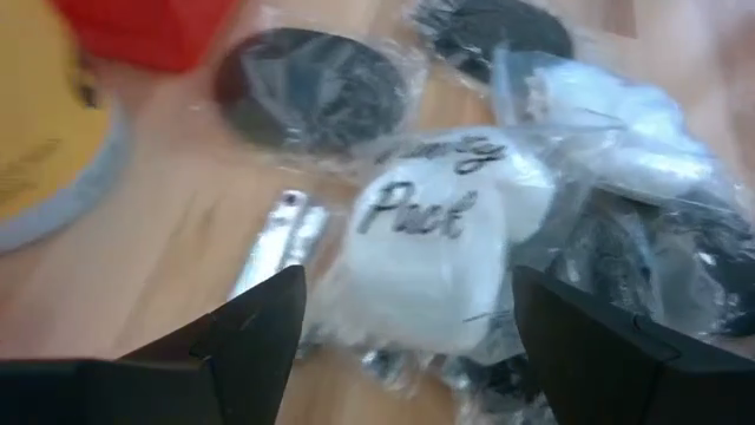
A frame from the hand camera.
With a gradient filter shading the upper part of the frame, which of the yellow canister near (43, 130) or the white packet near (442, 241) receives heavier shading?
the yellow canister
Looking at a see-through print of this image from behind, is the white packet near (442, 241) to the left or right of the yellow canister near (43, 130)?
left
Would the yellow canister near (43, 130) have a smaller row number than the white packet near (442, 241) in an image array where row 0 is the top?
yes
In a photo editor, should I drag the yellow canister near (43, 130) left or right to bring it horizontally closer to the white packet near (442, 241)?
right
